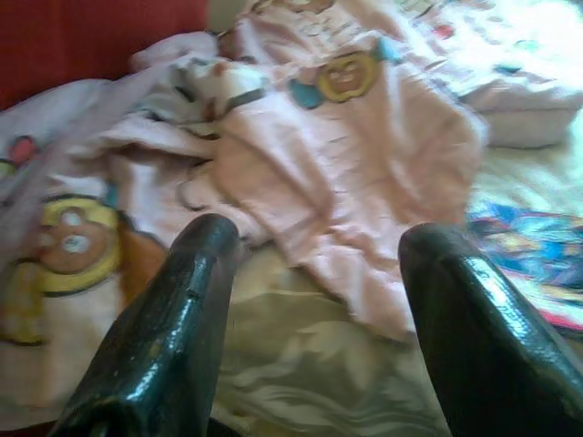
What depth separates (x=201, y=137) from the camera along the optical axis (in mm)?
383

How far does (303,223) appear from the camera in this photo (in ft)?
1.118

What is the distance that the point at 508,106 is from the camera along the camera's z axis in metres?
0.489

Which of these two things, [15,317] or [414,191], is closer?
[15,317]

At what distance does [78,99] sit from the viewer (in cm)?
40.4

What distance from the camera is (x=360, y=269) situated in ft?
1.037

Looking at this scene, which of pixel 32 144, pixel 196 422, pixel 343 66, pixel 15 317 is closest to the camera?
pixel 196 422

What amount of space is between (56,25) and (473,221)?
47.2 centimetres

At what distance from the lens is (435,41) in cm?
73.9

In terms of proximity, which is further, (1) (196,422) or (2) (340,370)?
(2) (340,370)

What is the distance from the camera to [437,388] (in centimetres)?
7.8

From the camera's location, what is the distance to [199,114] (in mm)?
394

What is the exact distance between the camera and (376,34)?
0.455 metres

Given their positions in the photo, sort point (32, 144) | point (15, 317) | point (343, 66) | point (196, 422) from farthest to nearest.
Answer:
point (343, 66), point (32, 144), point (15, 317), point (196, 422)

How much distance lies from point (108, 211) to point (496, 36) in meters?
0.849

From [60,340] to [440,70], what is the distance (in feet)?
1.710

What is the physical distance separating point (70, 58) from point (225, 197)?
0.262 meters

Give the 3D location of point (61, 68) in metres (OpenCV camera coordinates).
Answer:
(-0.260, -0.169, 0.411)

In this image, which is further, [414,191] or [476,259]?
[414,191]

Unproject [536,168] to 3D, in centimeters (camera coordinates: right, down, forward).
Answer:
(32.2, -6.7, 48.6)

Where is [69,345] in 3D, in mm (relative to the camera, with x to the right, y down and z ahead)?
(-154, 87, 252)

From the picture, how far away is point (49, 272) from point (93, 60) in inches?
12.14

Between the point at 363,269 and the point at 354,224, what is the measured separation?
0.051 m
